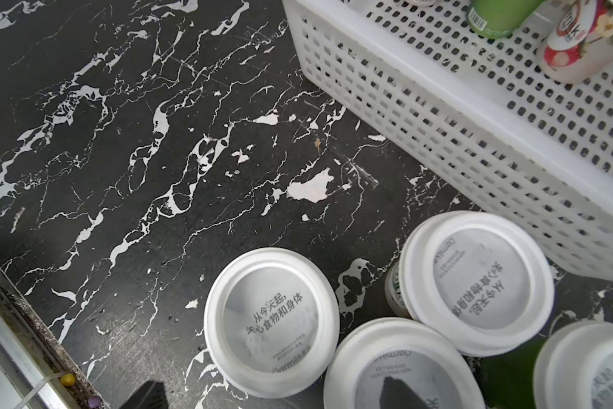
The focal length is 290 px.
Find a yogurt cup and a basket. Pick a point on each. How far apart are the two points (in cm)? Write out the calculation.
Yogurt cup: at (270, 308), depth ≈ 15.1 cm
Basket: at (573, 160), depth ≈ 13.1 cm
Offset in the image plane ≈ 15.6 cm
Depth offset = 15.1 − 13.1 = 2.0 cm
Total distance = √(offset in the image plane² + depth offset²) = √(15.6² + 2.0²) = 15.7 cm
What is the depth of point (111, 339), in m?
0.216
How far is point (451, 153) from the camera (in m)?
0.196
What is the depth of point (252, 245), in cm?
23.1
